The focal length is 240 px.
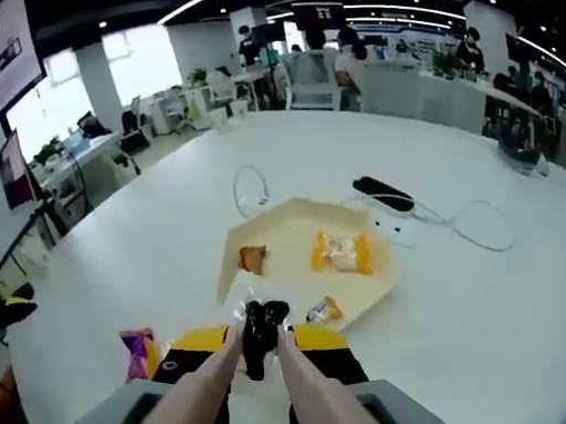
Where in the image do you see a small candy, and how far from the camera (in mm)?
[324, 308], 229 mm

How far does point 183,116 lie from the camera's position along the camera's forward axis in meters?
3.78

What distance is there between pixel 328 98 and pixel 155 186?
1.67 metres

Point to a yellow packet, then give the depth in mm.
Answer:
(343, 252), 276 mm

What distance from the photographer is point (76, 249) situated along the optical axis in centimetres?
38.9

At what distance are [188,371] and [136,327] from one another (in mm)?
260

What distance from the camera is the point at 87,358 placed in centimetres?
19.0

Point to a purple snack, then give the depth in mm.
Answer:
[137, 351], 193 mm

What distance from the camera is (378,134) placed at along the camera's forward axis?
2.013ft

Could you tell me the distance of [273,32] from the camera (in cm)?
284.8

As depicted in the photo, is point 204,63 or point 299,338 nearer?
point 299,338

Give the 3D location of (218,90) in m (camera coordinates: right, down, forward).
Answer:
(-0.894, -1.780, 3.022)

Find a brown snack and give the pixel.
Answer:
[254,258]

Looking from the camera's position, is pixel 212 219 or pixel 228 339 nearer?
pixel 228 339

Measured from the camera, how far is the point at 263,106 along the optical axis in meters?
3.62

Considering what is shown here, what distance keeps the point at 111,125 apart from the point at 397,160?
496.3 centimetres

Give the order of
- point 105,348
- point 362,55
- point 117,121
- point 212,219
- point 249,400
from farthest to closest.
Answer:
point 117,121 > point 362,55 > point 212,219 > point 105,348 > point 249,400

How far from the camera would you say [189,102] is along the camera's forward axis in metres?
3.44

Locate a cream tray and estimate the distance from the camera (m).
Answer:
[284, 223], 0.348 m

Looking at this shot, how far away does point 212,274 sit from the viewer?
0.30m

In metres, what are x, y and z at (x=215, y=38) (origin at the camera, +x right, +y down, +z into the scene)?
(-1.638, -4.610, 4.791)

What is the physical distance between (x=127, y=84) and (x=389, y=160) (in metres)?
5.16
